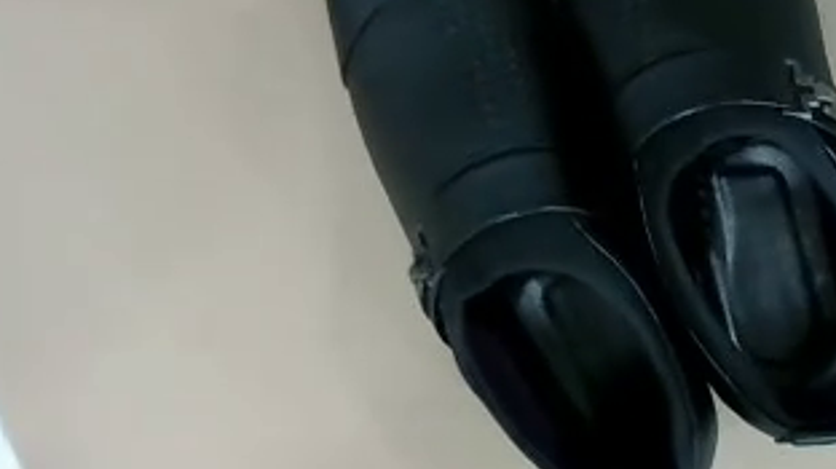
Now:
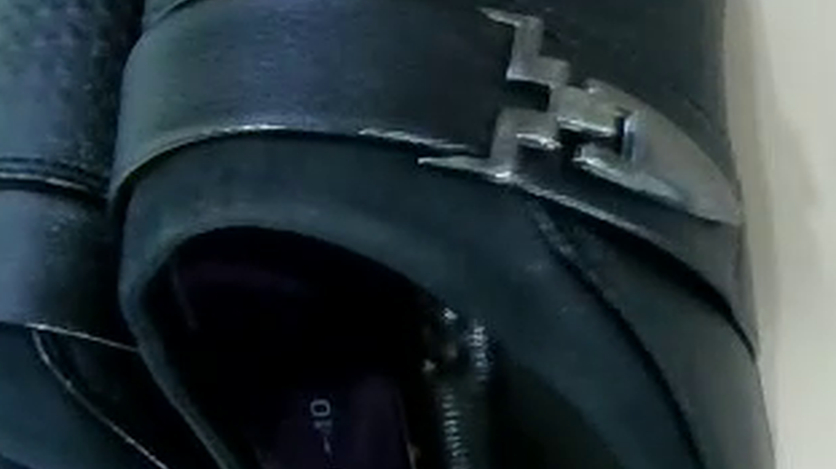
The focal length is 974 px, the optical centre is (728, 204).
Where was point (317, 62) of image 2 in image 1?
[736, 78]
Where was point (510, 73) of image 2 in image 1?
[796, 82]
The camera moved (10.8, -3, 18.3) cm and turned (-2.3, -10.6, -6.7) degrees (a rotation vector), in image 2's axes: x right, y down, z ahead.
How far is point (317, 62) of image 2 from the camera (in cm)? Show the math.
Same point in image 1: (736, 78)
Lens distortion: too large to triangulate
Depth by eye ≈ 10.4 cm
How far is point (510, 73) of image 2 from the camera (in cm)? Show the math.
Same point in image 1: (796, 82)
Lens distortion: small
With the camera's turn undone = (796, 82) rotated by (2.3, 10.6, 6.7) degrees = (999, 57)
Parallax in x = 999 − 510 = 489 px
Pixels from centre = 999 − 728 = 271 px
Depth = (focal length × move right − pixels from centre × move ahead) ÷ parallax = (974 × 10.8 − 271 × 18.3) ÷ 489 = (10519.2 − 4959.3) ÷ 489 = 5559.9 ÷ 489 = 11.4 cm
